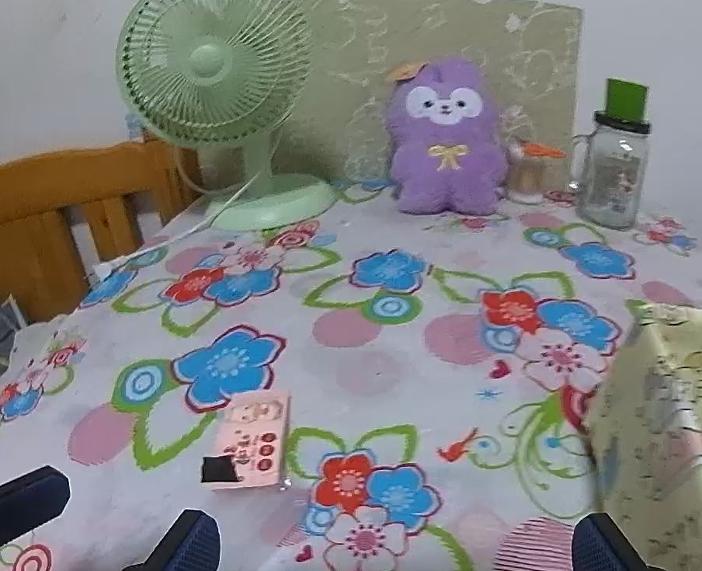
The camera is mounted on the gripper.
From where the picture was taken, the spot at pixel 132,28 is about 16.6 inches away.
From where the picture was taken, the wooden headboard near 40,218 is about 30.6 inches away.
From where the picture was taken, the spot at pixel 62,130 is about 28.5 inches away.
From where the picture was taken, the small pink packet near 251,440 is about 10.0 inches away.
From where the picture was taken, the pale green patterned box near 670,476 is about 5.1 inches away.
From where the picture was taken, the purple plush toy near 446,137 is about 21.5 inches away.
